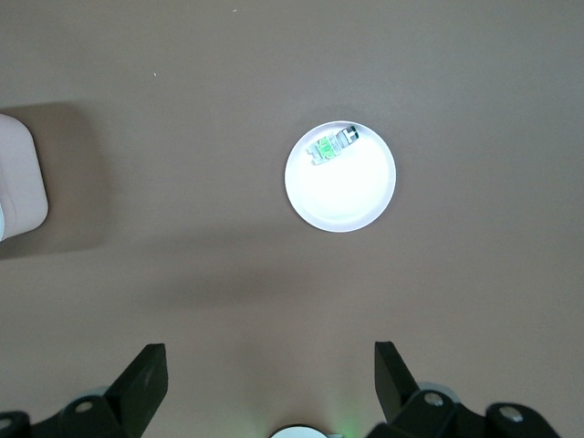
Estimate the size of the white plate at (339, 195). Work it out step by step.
Actual size ~ 18.4 cm
Edges: (340, 120), (340, 231)
Size in pixels = 231 - 120 = 111 px
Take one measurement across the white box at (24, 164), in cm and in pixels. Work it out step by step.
Actual size ~ 17.6 cm
Edges: (24, 126), (24, 232)
Size in pixels = 232 - 126 = 106 px
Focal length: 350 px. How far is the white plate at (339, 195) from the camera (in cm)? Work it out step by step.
Distance from the camera = focal length * actual size / size in pixels = 350 * 18.4 / 111 = 58.0 cm
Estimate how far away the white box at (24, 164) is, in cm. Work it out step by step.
Distance from the camera = focal length * actual size / size in pixels = 350 * 17.6 / 106 = 58.1 cm
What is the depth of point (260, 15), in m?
0.568
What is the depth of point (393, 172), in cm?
58.7
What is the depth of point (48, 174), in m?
0.616
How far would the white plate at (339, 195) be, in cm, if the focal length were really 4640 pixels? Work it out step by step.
Distance from the camera = focal length * actual size / size in pixels = 4640 * 18.4 / 111 = 769.2 cm
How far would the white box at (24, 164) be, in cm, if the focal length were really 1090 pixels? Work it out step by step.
Distance from the camera = focal length * actual size / size in pixels = 1090 * 17.6 / 106 = 181.0 cm
